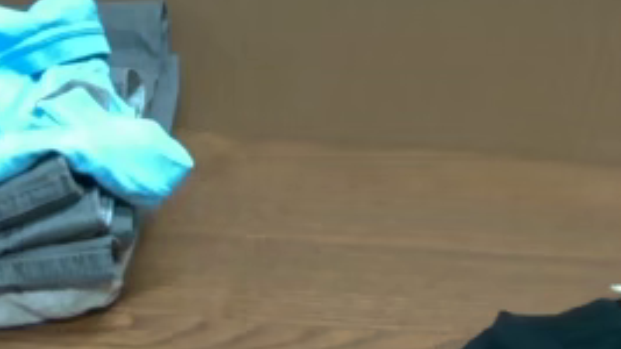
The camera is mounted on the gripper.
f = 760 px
> How far from the camera would you say point (270, 1) is?
56.7 centimetres
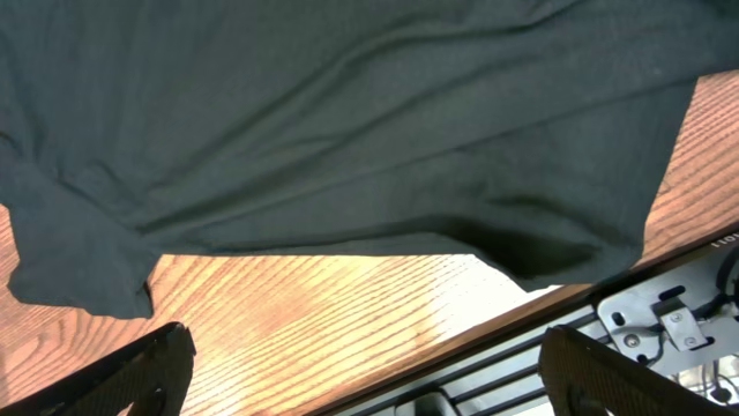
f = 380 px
> How far from the camera would you say point (401, 267) is?
30.1 centimetres
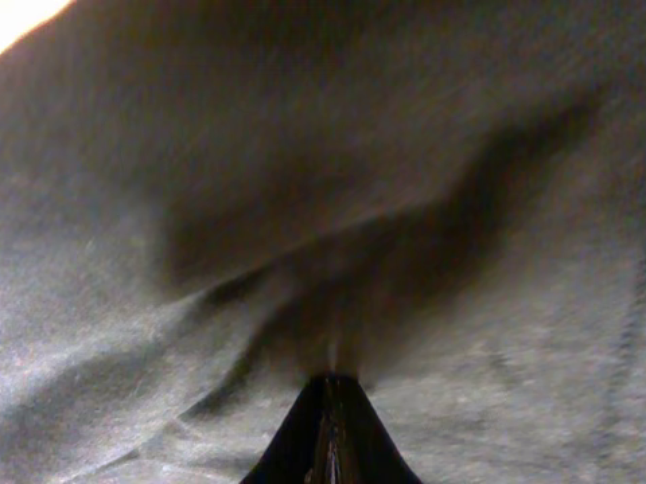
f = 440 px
> How far from the camera would you say point (358, 22) is?
6.3 centimetres
